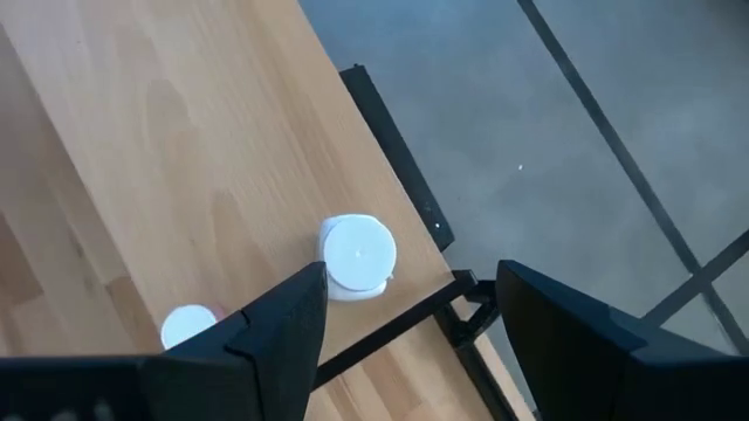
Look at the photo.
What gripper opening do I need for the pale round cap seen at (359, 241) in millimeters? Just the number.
38
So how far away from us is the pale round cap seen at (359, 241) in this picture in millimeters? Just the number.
200
